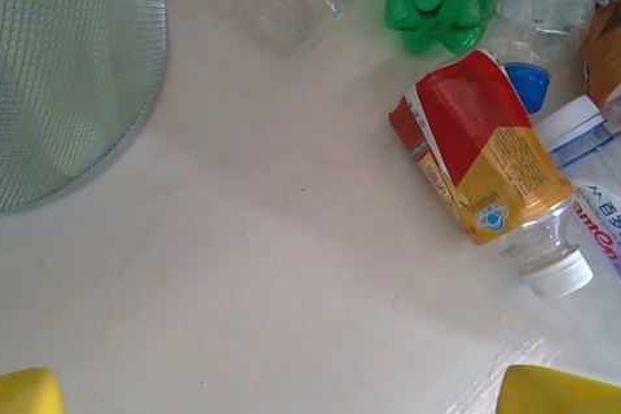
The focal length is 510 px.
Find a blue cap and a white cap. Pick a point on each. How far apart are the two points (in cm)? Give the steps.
Blue cap: pixel (531, 79), depth: about 28.2 cm
White cap: pixel (568, 276), depth: about 25.7 cm
Gap in the image plane: about 10.7 cm
Depth gap = 28.2 - 25.7 = 2.5 cm
Distance = sqrt(gap in the image plane^2 + depth gap^2) = sqrt(10.7^2 + 2.5^2) = 11.0 cm
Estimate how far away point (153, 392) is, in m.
0.269
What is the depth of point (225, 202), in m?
0.294
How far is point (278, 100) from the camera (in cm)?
31.0
